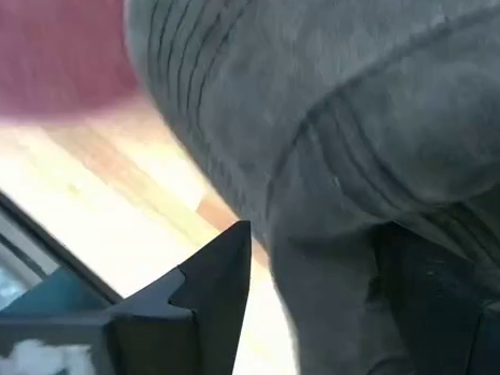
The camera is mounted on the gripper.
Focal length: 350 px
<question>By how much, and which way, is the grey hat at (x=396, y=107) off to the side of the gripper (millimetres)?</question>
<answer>right: 14mm</answer>
